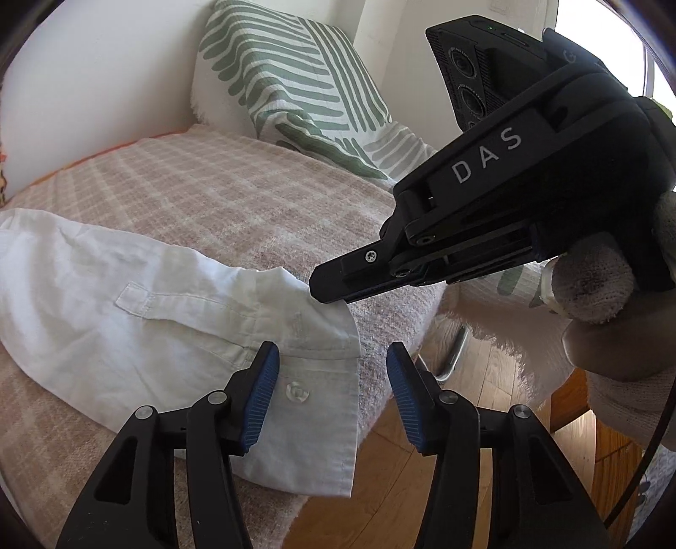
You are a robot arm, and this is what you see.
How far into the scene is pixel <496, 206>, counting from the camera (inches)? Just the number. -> 2.2
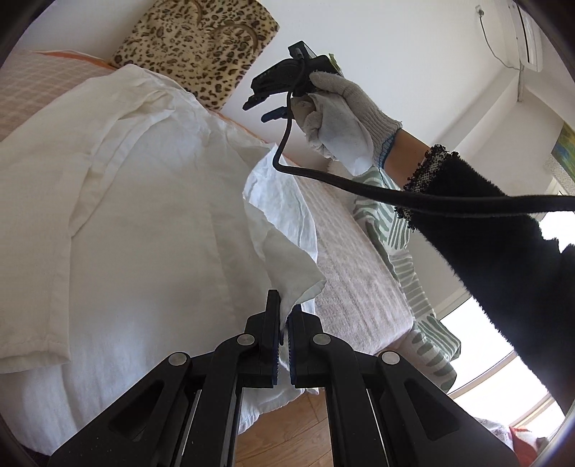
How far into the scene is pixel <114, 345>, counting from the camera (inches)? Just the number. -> 2.9
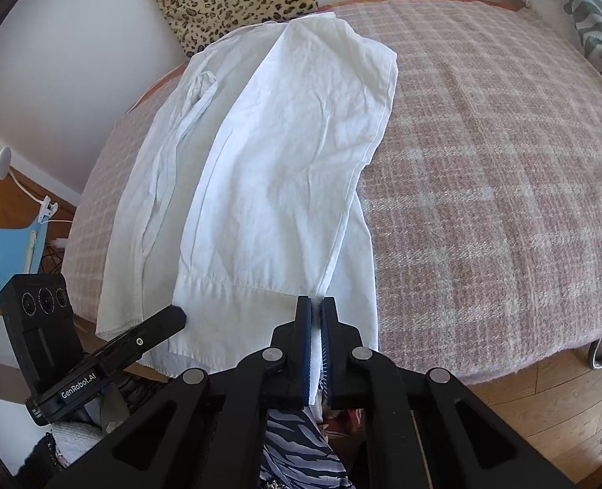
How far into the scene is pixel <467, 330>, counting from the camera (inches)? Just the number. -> 5.2
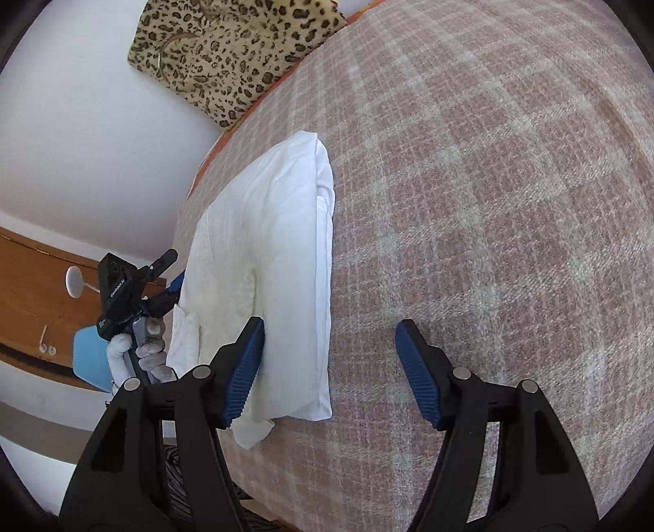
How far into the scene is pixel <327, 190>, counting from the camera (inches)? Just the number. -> 6.6
